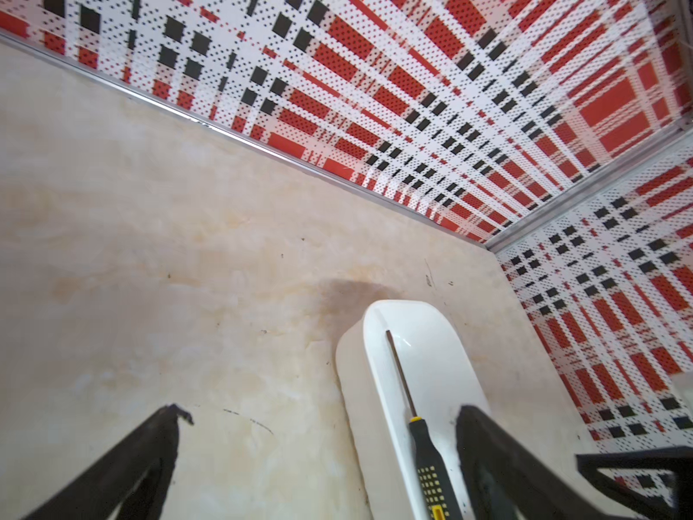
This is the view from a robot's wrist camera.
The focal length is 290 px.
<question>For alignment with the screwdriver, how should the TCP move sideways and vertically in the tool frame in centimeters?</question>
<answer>right: 11.9 cm; down: 22.6 cm</answer>
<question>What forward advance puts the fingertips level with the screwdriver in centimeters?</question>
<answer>8.8 cm</answer>
